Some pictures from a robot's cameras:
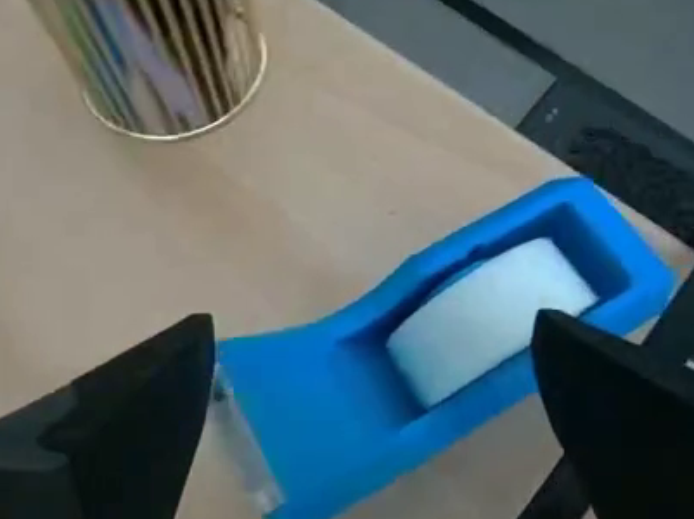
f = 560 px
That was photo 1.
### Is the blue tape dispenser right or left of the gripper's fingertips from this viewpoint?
right

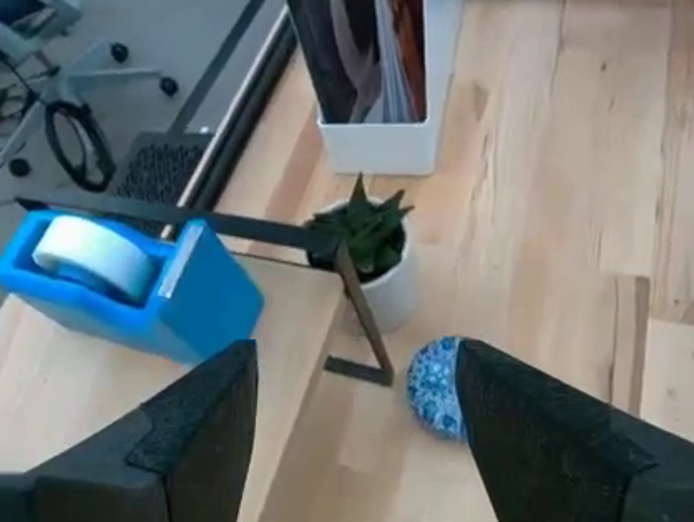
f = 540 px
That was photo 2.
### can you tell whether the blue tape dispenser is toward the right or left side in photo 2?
left

